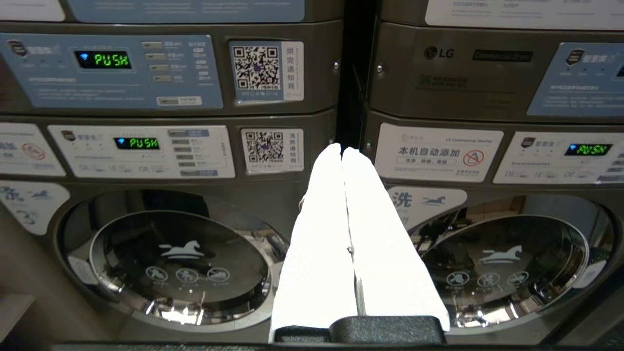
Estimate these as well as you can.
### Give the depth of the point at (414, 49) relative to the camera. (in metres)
0.426 m.

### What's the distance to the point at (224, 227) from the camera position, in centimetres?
66.8 cm.

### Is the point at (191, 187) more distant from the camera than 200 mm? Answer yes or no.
Yes.

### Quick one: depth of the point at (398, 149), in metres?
0.529 m.

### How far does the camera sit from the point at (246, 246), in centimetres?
70.8 cm.

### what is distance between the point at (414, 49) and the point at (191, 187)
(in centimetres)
42.6 cm.

